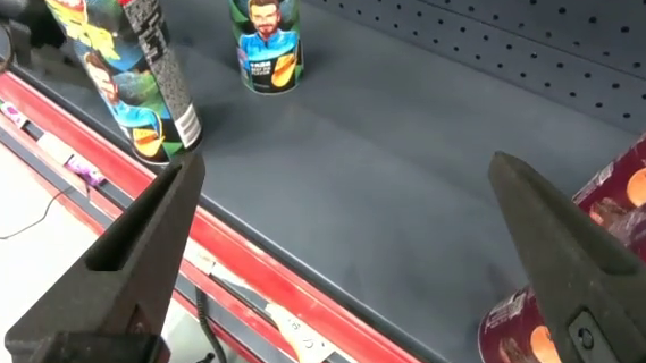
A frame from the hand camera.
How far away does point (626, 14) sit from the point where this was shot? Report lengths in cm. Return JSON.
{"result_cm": 29.6}
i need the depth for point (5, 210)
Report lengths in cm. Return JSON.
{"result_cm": 136.8}
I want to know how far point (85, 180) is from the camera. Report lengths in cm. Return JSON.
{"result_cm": 80.2}
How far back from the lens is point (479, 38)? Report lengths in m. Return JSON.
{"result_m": 0.377}
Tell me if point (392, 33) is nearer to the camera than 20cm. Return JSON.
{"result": false}
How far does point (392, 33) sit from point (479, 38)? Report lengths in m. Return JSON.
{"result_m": 0.098}
